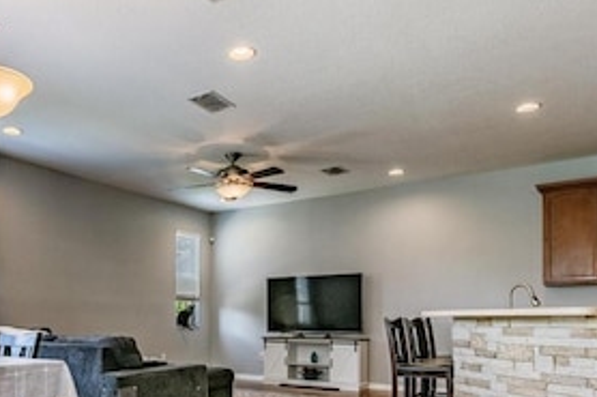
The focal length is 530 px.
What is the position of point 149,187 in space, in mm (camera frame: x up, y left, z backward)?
(144, 2172, -7514)

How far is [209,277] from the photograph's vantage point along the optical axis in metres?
9.12

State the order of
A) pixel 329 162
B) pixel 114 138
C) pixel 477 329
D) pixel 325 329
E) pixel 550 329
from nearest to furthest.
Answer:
pixel 550 329, pixel 477 329, pixel 114 138, pixel 329 162, pixel 325 329

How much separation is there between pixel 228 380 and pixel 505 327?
2752 mm

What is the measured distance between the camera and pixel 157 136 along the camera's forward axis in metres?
5.47

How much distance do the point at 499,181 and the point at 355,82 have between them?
142 inches

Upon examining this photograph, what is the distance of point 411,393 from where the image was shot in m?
4.85

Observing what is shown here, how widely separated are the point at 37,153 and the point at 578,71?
16.8ft

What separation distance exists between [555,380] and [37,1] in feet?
12.4

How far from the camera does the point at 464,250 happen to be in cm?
749

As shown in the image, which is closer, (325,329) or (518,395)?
(518,395)

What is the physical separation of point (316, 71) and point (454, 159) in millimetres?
3077

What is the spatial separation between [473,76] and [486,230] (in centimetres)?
325

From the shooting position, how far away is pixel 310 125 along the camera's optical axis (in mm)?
5482

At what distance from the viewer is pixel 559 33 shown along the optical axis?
4131 millimetres

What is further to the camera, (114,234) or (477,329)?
(114,234)

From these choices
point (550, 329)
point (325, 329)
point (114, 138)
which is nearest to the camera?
point (550, 329)

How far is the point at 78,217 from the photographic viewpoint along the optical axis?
675 cm

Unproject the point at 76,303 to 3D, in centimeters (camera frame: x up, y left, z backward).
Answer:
(-138, 296, -654)

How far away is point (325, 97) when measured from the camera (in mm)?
4855

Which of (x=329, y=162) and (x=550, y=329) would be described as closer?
(x=550, y=329)

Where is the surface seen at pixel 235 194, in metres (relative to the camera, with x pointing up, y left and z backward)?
(0.02, 0.73, -5.89)

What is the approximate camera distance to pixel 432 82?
4.72 metres
